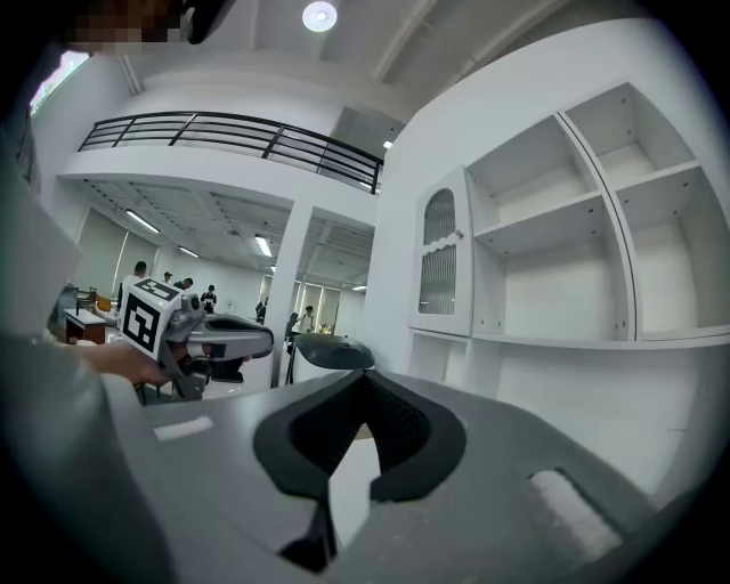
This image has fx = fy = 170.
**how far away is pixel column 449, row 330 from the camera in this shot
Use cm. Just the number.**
50.8

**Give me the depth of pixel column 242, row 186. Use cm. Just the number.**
140.9

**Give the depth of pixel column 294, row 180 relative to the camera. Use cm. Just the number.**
162.0

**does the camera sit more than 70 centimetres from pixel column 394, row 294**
yes

